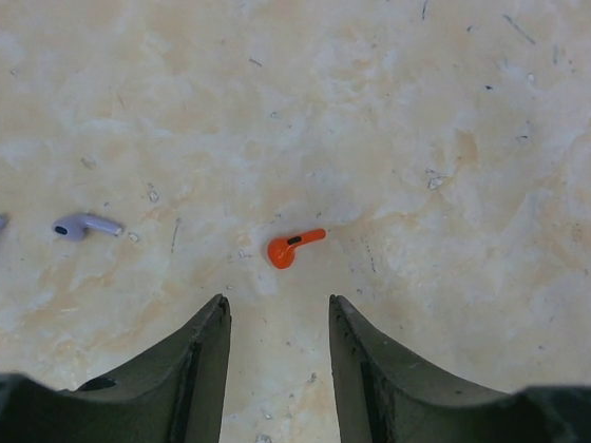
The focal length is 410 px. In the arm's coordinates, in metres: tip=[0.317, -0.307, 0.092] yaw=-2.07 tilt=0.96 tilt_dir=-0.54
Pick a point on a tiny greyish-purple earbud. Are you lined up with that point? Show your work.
Tiny greyish-purple earbud: at (72, 227)
Going straight down, the gripper lands at: (274, 301)
Gap right in the image ~ -0.101 m
Gap up in the image ~ 0.037 m
Image right, in the arm's axes = (cos(yaw), sin(yaw)) = (cos(-2.07), sin(-2.07)) = (-0.479, -0.878)
Image up, in the arm's axes = (-sin(yaw), cos(yaw)) = (0.878, -0.479)
Move = gap right * image right + gap up * image up = -0.101 * (-0.479, -0.878) + 0.037 * (0.878, -0.479) = (0.081, 0.071) m
Goal = tip + move = (0.317, -0.307) + (0.081, 0.071) = (0.398, -0.236) m
Distance to move = sqrt(0.081**2 + 0.071**2) = 0.108 m
Lined up (within 0.02 m)? 0.108 >= 0.02, so no
